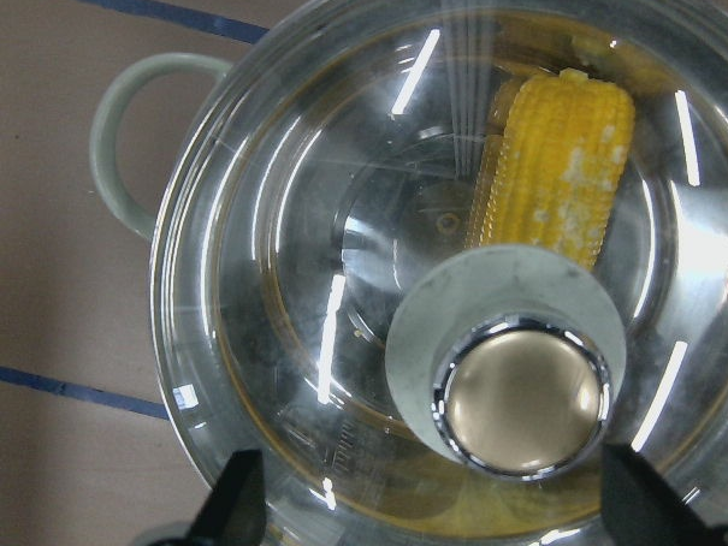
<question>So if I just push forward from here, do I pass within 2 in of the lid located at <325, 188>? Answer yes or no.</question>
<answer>no</answer>
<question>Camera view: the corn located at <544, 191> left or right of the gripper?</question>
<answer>right</answer>
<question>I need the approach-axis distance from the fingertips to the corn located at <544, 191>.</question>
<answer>7.3 cm</answer>
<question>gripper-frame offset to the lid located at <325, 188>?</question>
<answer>left by 4.3 cm; up by 7.8 cm; forward by 12.4 cm</answer>
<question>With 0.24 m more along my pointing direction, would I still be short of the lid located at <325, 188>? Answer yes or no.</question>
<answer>no</answer>
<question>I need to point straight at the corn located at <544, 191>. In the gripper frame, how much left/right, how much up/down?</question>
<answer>right by 5.1 cm; up by 7.6 cm</answer>
